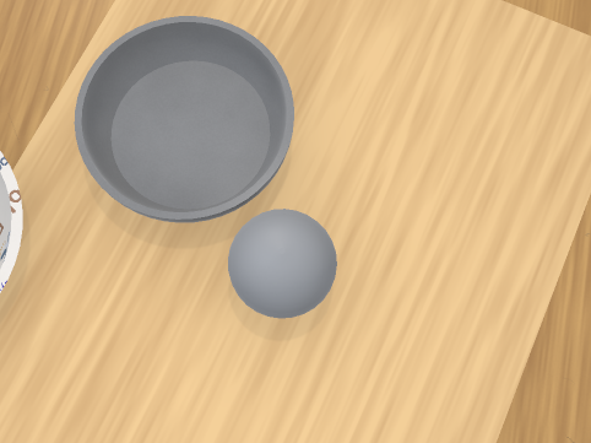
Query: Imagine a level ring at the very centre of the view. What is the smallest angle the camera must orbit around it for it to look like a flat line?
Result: 75 deg
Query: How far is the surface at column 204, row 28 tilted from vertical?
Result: 8 deg
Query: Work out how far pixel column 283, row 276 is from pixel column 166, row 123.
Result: 9 cm
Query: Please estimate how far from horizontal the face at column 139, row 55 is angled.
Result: 68 deg
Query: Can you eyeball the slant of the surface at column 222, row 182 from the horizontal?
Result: 0 deg
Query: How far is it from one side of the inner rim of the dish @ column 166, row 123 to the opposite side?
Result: 8 cm
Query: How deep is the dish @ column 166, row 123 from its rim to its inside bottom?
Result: 2 cm
